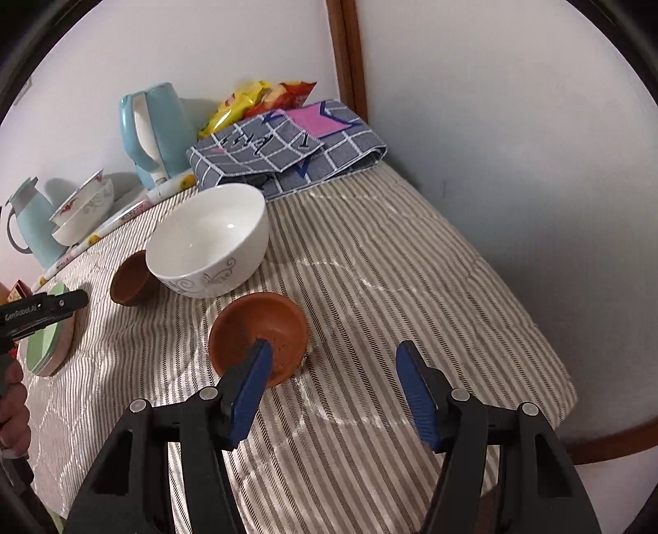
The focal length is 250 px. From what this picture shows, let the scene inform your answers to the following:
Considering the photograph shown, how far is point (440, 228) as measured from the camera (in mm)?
249

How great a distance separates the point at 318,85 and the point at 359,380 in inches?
25.05

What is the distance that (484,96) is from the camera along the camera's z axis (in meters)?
0.221

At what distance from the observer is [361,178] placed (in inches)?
12.50

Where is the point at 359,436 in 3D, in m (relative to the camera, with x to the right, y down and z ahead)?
(0.017, 0.103, 0.142)

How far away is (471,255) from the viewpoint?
22.3 cm

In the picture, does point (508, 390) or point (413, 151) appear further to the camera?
point (413, 151)

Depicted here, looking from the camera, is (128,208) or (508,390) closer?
(508,390)

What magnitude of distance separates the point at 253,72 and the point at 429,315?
1.969 ft

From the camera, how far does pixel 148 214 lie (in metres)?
0.349

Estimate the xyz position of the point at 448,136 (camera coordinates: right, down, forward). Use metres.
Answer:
(0.185, -0.232, 0.333)

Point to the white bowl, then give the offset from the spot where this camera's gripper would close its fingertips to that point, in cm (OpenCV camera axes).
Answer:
[210, 238], offset (-13.1, -7.9, 11.2)

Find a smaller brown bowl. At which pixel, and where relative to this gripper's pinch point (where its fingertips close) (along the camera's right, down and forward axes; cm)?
(259, 325), offset (-5.6, -0.3, 5.1)

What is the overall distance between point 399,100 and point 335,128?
193 millimetres

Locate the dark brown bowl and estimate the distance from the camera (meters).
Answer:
[130,284], 0.227 meters

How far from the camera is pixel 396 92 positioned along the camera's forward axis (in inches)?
15.27

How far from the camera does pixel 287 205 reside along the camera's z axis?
29.4 centimetres

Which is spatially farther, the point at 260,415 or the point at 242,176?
the point at 242,176

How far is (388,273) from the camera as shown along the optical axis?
0.219 metres

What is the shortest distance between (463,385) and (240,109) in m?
0.531

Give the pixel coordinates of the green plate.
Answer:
(43, 349)
